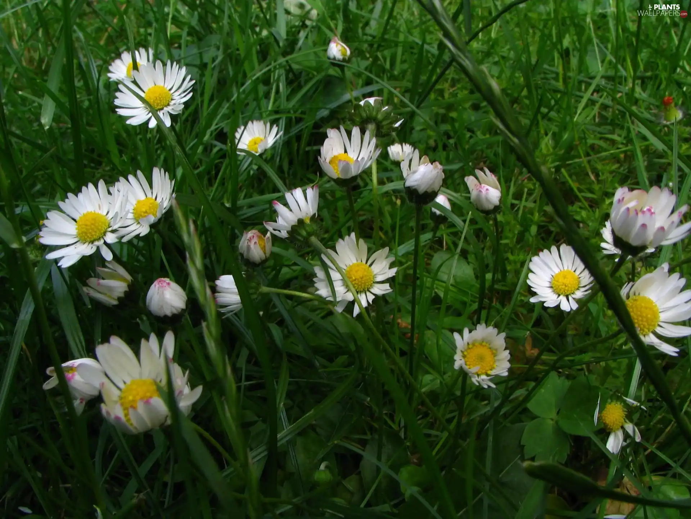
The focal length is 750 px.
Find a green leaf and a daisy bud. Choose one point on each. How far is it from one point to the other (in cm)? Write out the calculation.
Green leaf: at (545, 441), depth ≈ 17.0 cm
Daisy bud: at (484, 190), depth ≈ 17.9 cm
Offset in the image plane ≈ 5.9 cm
Depth offset = 17.9 - 17.0 = 0.9 cm
Distance = √(offset in the image plane² + depth offset²) = √(5.9² + 0.9²) = 6.0 cm
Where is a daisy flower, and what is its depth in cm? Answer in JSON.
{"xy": [139, 382], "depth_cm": 14.1}
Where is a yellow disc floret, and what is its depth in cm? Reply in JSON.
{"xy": [137, 394], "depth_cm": 14.0}
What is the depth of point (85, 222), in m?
0.19
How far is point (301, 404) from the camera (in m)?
0.19
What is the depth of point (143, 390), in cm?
14.0
